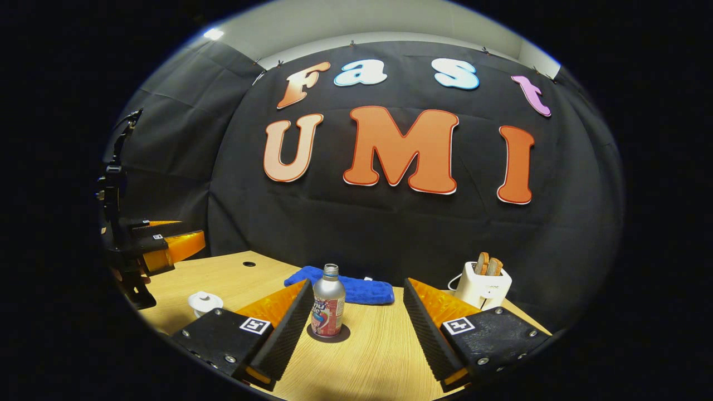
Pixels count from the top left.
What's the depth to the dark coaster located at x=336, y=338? 26 cm.
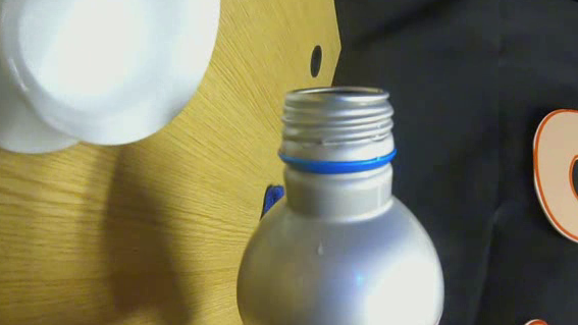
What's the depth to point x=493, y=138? 48 cm.
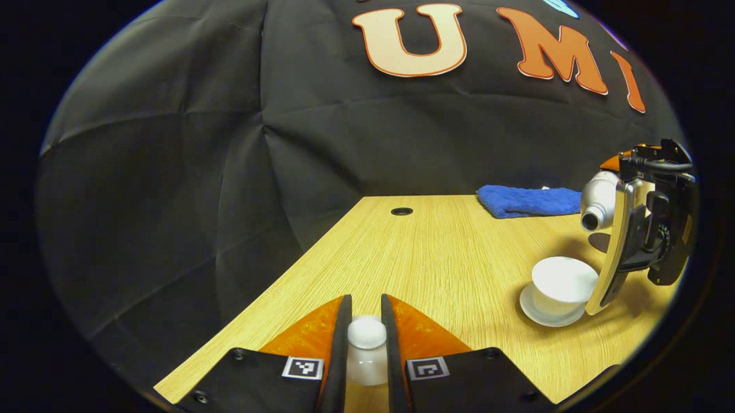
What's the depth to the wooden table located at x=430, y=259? 34 cm.
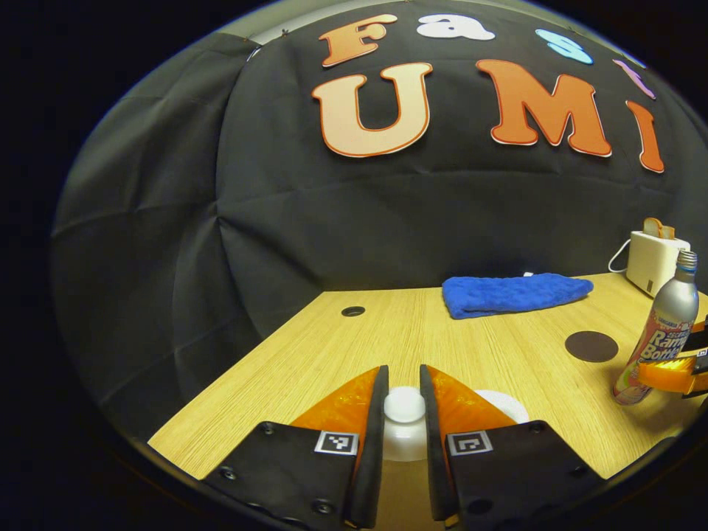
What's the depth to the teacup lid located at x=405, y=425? 8 cm.
